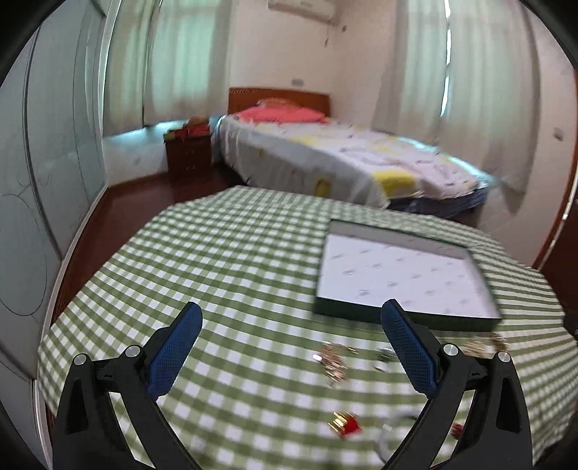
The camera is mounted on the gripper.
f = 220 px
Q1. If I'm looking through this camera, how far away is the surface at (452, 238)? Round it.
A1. 51 cm.

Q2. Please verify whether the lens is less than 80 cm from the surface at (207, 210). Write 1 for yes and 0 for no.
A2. 1

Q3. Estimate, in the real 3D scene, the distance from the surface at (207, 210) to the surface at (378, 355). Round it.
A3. 46 cm.

